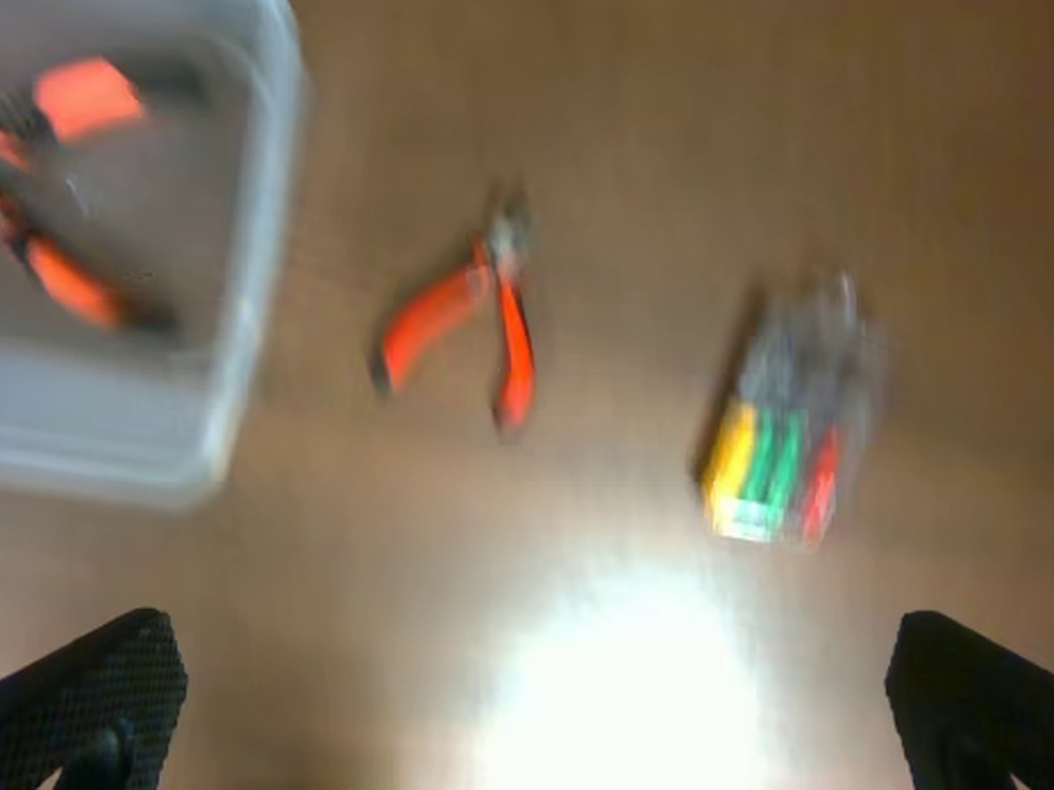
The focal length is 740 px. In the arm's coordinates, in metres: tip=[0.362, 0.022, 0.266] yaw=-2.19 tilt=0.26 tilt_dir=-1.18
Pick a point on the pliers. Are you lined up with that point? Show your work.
Pliers: at (439, 309)
Going straight down, the gripper lands at: (455, 334)
Error right in the image ~ -0.006 m
Error up in the image ~ 0.013 m
Image right, in the arm's axes = (cos(yaw), sin(yaw)) = (cos(-2.19), sin(-2.19)) = (-0.580, -0.814)
Image up, in the arm's axes = (-sin(yaw), cos(yaw)) = (0.814, -0.580)
Move = error right * image right + error up * image up = -0.006 * (-0.580, -0.814) + 0.013 * (0.814, -0.580) = (0.014, -0.003) m
Target = tip + move = (0.362, 0.022) + (0.014, -0.003) = (0.376, 0.019) m
Length of the move = sqrt(0.014**2 + (-0.003)**2) = 0.014 m
Lined up (within 0.02 m)? 0.014 < 0.02, so yes
